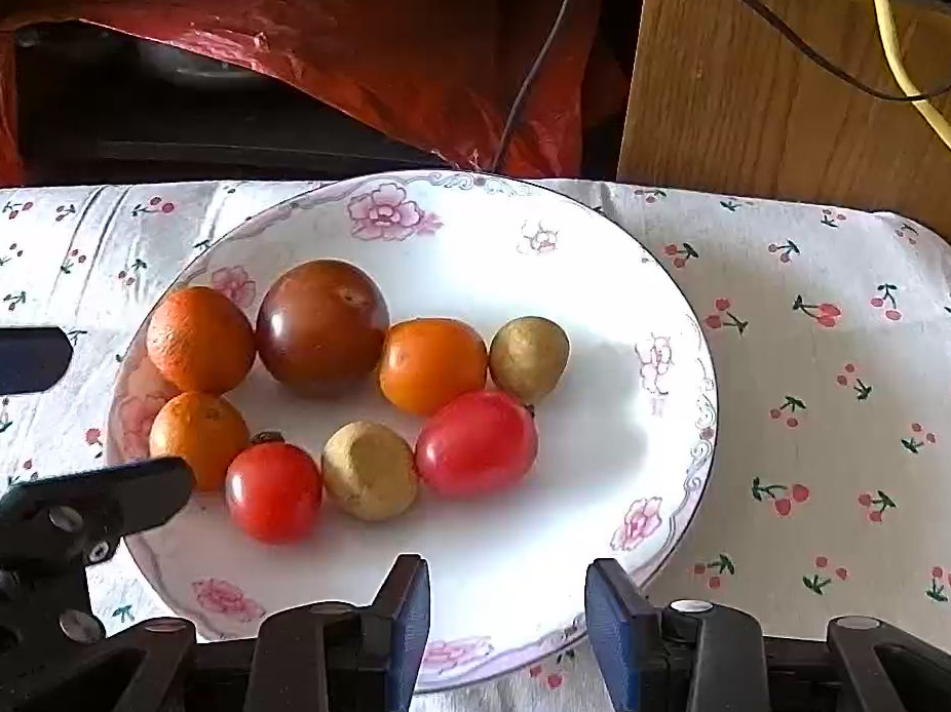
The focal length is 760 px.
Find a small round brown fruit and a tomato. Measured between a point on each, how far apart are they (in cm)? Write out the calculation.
Small round brown fruit: at (320, 327), depth ≈ 22.1 cm
Tomato: at (481, 443), depth ≈ 20.6 cm
Gap across the image ≈ 5.8 cm
Depth gap = 22.1 − 20.6 = 1.5 cm
Distance = √(gap across the image² + depth gap²) = √(5.8² + 1.5²) = 6.0 cm
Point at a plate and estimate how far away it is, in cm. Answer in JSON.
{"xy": [474, 248], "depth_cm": 26.6}
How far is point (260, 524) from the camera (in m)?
0.20
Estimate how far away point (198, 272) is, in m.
0.24
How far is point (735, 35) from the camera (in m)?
0.25
